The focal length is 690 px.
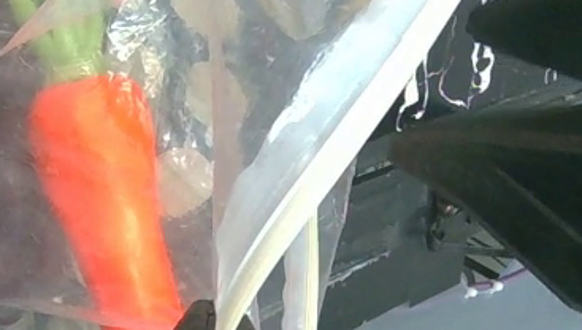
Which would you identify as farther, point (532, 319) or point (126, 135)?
point (532, 319)

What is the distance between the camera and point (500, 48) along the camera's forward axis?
26.6 cm

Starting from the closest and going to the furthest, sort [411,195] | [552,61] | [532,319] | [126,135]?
[126,135]
[552,61]
[411,195]
[532,319]

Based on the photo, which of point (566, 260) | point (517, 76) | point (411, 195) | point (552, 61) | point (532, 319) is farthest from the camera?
point (532, 319)

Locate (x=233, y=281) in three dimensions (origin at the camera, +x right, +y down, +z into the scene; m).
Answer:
(-0.010, 0.020, 0.116)

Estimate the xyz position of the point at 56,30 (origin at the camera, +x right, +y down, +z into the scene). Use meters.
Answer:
(-0.076, -0.043, 0.220)

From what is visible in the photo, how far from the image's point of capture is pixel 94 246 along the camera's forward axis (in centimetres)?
21.8

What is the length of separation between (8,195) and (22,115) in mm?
45

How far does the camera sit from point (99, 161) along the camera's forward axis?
21.8cm

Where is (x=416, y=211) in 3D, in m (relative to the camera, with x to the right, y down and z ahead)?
(0.093, 0.036, 0.524)

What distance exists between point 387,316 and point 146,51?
380mm

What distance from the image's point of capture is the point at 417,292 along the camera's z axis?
56.1cm

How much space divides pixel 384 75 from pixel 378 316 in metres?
0.43

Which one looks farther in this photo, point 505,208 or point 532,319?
point 532,319

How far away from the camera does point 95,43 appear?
0.22 meters

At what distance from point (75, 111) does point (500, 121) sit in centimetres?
12.8

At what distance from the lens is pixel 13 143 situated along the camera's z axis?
0.843 ft

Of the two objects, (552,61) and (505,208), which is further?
(552,61)

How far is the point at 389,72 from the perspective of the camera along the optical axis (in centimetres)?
12.7

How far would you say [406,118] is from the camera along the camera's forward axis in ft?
1.59

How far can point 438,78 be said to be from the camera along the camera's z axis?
0.49m

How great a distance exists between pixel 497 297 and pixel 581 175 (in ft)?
1.63
